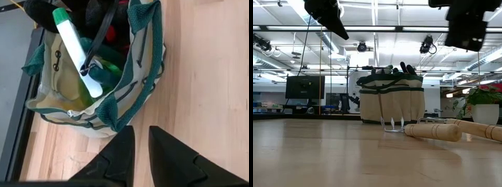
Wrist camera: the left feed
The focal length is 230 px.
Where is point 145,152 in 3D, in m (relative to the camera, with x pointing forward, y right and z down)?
(0.335, 0.031, 0.086)

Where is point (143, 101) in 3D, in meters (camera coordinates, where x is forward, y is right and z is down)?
(0.252, 0.020, 0.009)

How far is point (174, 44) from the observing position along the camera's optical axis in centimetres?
37.4

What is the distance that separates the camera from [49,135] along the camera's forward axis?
413 mm

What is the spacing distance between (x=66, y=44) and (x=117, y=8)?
2.83 inches

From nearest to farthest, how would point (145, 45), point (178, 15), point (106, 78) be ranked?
point (106, 78) → point (145, 45) → point (178, 15)

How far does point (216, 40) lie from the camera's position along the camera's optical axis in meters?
0.349

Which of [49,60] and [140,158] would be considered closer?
[49,60]

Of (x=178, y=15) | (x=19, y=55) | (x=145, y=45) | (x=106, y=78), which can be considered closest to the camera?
(x=106, y=78)

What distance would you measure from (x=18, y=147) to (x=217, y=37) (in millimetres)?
384

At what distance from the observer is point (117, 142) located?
0.086 meters

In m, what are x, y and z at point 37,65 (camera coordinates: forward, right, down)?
(0.269, -0.102, -0.033)

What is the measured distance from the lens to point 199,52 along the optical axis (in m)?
0.353

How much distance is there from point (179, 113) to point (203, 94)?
0.143 ft

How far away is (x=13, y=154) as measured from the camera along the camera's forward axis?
409 millimetres

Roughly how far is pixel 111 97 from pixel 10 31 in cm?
215.3

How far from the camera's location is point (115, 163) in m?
0.069

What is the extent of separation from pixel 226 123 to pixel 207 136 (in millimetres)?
31

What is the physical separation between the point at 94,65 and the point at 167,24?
0.222 metres

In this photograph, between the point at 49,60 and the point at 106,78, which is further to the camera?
the point at 49,60

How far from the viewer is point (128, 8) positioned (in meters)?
0.244

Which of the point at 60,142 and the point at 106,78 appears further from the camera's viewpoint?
the point at 60,142

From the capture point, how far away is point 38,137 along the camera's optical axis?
422 millimetres
